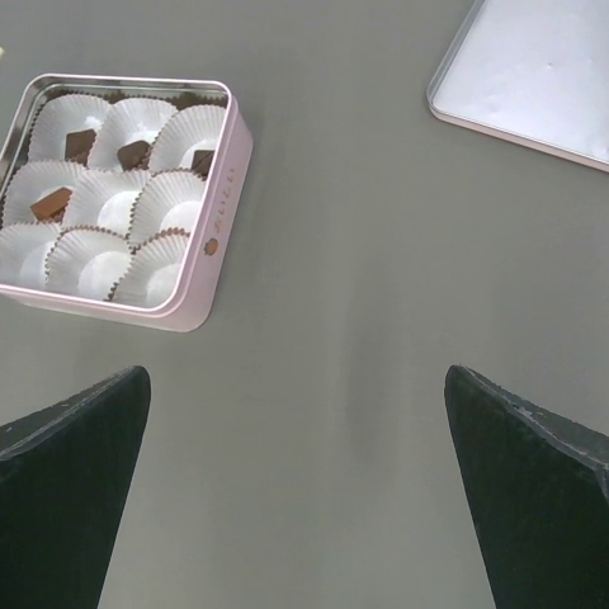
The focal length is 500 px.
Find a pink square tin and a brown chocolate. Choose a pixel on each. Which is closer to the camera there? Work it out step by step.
Pink square tin: at (185, 310), depth ≈ 34.1 cm
Brown chocolate: at (52, 203), depth ≈ 39.3 cm
Comparison: 34.1 < 39.3
Answer: pink square tin
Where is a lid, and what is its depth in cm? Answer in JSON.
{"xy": [596, 83], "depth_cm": 36.6}
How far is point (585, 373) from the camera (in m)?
0.313
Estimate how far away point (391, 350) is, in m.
0.340
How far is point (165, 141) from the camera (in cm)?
39.0
